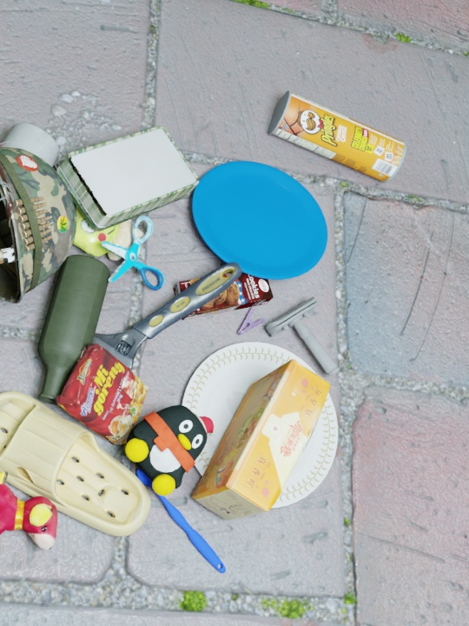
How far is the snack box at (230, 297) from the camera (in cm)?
120.0
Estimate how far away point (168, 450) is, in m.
1.016
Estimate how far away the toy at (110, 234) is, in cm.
117.4
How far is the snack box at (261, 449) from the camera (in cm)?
106.1
